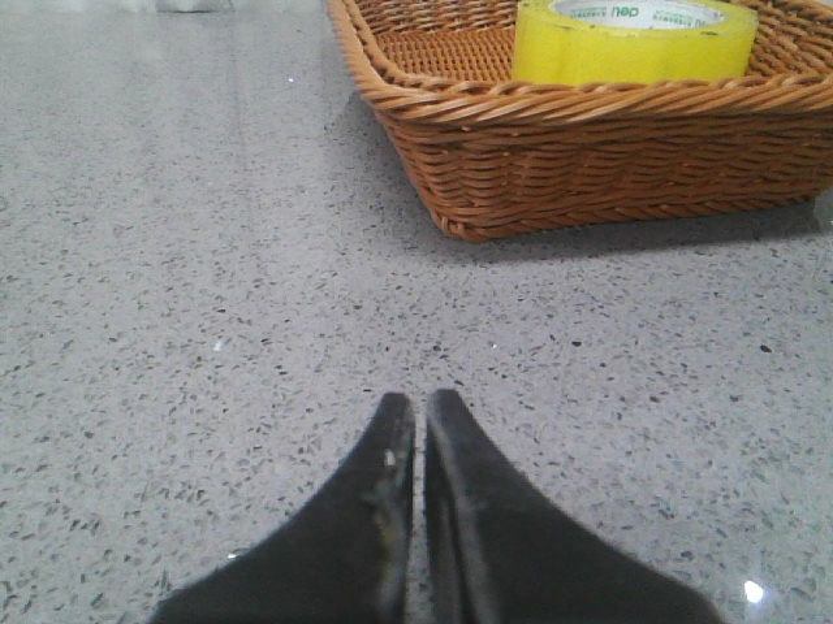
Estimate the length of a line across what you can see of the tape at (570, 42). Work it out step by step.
Actual size ≈ 10.3 cm
Opposite edges: (516, 42), (752, 42)
Apparent size = 752 - 516 = 236 px
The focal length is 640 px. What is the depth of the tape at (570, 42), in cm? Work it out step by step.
Distance = focal length × actual size / apparent size = 640 × 10.3 / 236 = 27.9 cm
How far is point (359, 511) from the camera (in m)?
0.073
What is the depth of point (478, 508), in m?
0.074
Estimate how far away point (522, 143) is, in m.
0.214
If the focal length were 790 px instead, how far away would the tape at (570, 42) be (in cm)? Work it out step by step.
Distance = focal length × actual size / apparent size = 790 × 10.3 / 236 = 34.5 cm
